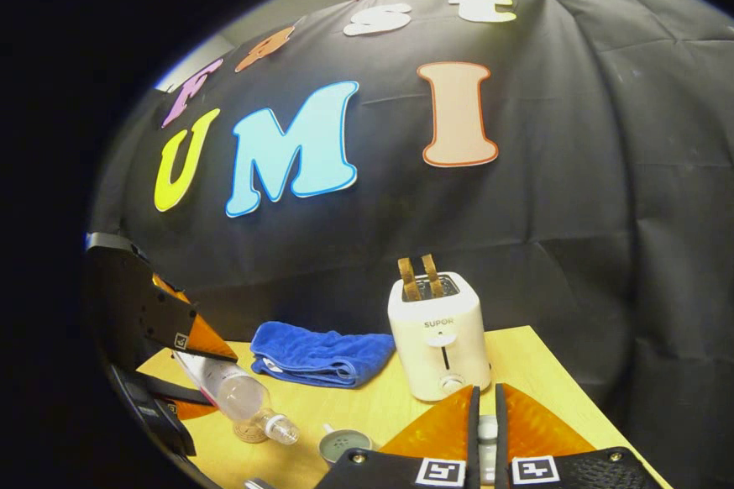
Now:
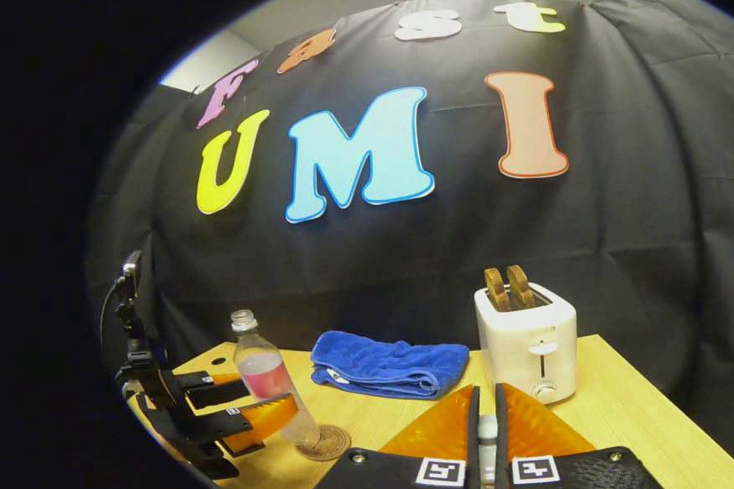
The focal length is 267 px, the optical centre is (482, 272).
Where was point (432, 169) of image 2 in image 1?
[356, 161]
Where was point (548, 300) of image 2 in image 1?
[457, 290]
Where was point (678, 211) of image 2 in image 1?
[612, 199]
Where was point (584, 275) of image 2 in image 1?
[511, 265]
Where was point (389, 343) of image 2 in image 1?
[321, 333]
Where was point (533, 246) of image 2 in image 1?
[458, 236]
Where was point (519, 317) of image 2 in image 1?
[422, 307]
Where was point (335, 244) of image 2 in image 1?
[268, 237]
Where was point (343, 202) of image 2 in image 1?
[275, 196]
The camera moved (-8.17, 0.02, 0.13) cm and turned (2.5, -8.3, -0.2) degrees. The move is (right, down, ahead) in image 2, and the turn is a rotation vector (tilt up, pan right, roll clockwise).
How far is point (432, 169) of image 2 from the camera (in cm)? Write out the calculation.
Match in image 1: (356, 161)
Lens distortion: too large to triangulate
Estimated depth ≈ 49.7 cm
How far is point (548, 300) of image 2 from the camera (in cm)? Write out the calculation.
Match in image 1: (457, 290)
Lens distortion: small
Without the rotation = (457, 290) rotated by (-2.5, 8.3, 0.2) degrees = (496, 302)
Disparity in x = 496 − 548 = -52 px
Pixels from centre = 496 − 482 = 14 px
Depth = (focal length × move right − pixels from centre × move ahead) ÷ disparity = (267 × (-8.17) − 14 × 0.13) ÷ (-52) = (-2181.39 − 1.82) ÷ (-52) = -2183.21 ÷ (-52) = 42.0 cm
